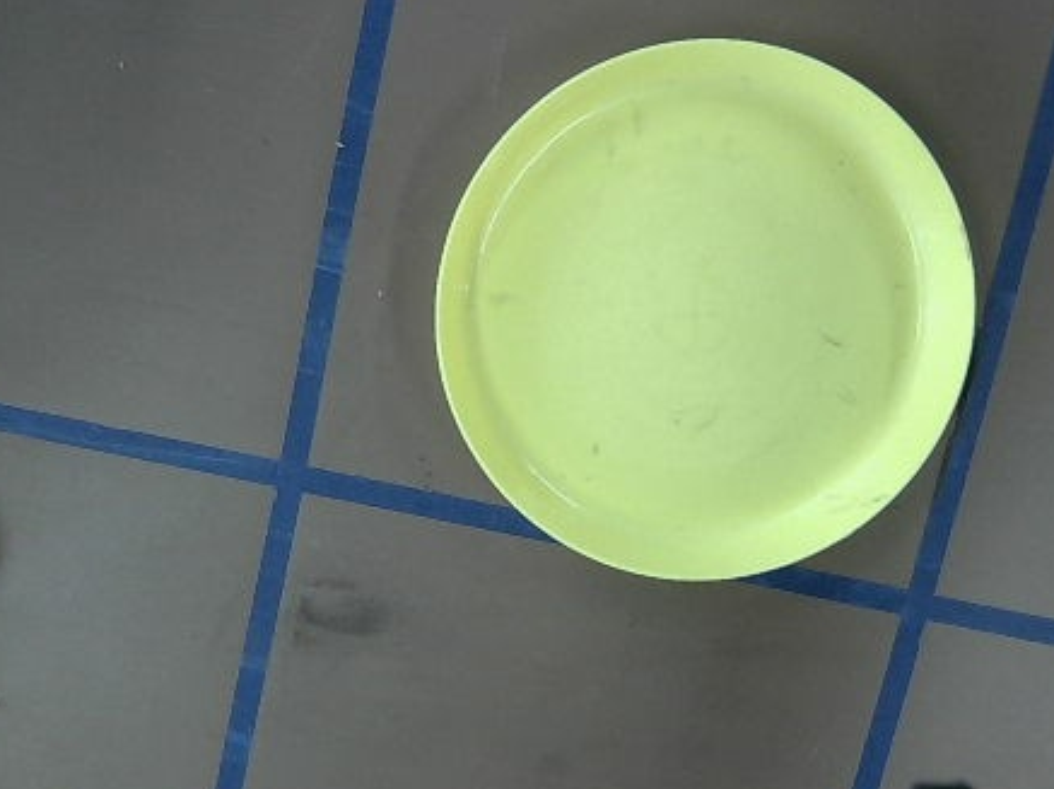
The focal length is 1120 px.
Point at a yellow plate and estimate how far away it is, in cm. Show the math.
Location: (703, 317)
Edges: (437, 310), (973, 310)
Span in the image = 973 - 437 = 536 px
True span ≈ 18.4 cm
Depth = focal length · true span / span in the image = 1120 · 18.4 / 536 = 38.4 cm
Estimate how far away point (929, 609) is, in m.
0.415
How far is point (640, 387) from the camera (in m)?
0.397
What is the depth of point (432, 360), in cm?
40.0
